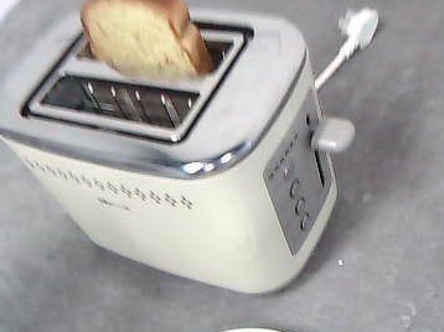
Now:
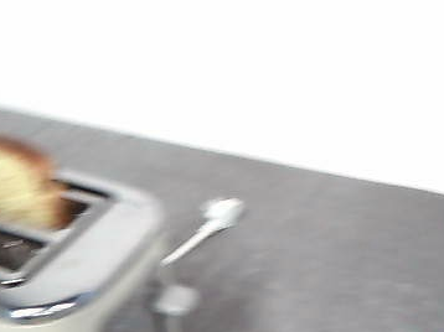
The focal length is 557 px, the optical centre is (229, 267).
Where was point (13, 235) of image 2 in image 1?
[164, 90]
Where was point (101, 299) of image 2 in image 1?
[262, 144]
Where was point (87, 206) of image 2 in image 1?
[228, 45]
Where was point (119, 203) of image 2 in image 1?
[258, 37]
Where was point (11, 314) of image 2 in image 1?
[182, 170]
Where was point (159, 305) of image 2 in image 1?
[318, 142]
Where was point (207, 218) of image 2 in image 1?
[345, 37]
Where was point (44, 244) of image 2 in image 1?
[194, 95]
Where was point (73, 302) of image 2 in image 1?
[238, 151]
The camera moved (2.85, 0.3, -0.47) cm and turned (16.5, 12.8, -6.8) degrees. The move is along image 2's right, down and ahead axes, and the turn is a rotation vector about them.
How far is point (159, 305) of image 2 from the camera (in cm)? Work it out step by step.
In image 1: (318, 142)
Lens distortion: small
With the camera's turn undone = (318, 142) rotated by (-16.5, -12.8, 6.8) degrees = (196, 309)
Shift in x = 196 − 159 = 37 px
Pixels from centre = 196 − 229 = -33 px
Depth = (focal length × move right − pixels from centre × move ahead) ÷ shift = (557 × 2.85 − (-33) × (-0.47)) ÷ 37 = (1587.45 − 15.51) ÷ 37 = 1571.94 ÷ 37 = 42.5 cm
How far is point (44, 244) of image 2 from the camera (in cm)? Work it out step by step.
In image 1: (194, 95)
Lens distortion: small
With the camera's turn undone = (194, 95) rotated by (-16.5, -12.8, 6.8) degrees = (81, 248)
Shift in x = 81 − 44 = 37 px
Pixels from centre = 81 − 229 = -148 px
Depth = (focal length × move right − pixels from centre × move ahead) ÷ shift = (557 × 2.85 − (-148) × (-0.47)) ÷ 37 = (1587.45 − 69.56) ÷ 37 = 1517.89 ÷ 37 = 41.0 cm
